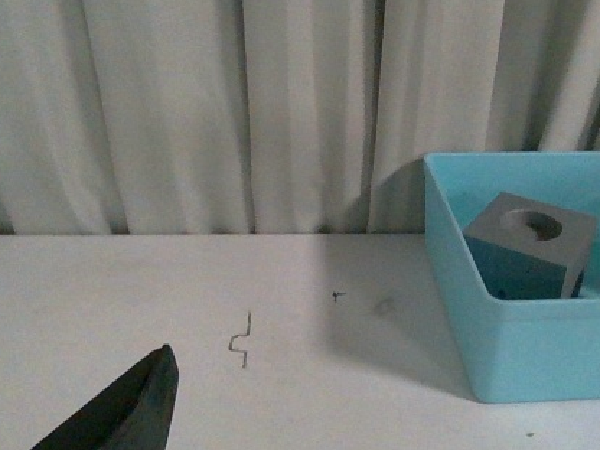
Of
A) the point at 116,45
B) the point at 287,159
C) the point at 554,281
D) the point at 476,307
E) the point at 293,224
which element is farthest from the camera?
the point at 293,224

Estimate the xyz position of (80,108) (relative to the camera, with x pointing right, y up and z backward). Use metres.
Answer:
(-0.207, 0.110, -0.565)

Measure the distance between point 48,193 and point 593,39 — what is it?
0.550 m

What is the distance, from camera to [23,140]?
0.569 m

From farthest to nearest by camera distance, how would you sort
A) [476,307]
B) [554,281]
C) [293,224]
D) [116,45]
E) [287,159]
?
[293,224] → [287,159] → [116,45] → [554,281] → [476,307]

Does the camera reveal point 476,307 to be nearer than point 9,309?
Yes

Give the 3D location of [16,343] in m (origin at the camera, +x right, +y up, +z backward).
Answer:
(-0.239, -0.101, -0.504)

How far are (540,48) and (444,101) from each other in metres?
0.104

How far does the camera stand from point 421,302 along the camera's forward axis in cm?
52.4

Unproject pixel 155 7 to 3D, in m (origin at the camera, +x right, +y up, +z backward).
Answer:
(-0.121, 0.183, -0.497)

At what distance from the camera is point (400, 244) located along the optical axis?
60.7 cm

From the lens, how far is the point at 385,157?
0.565 m

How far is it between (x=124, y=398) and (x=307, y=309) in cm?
44.2

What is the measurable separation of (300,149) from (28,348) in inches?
11.74

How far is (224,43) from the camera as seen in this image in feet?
1.706

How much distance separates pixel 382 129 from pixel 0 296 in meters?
0.391

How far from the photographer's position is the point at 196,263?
1.946 feet

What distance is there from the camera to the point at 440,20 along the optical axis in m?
0.485

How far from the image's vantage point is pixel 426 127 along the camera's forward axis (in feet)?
1.787

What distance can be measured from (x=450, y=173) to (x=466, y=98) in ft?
0.248

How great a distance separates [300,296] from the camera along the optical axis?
54.0cm

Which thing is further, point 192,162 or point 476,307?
point 192,162
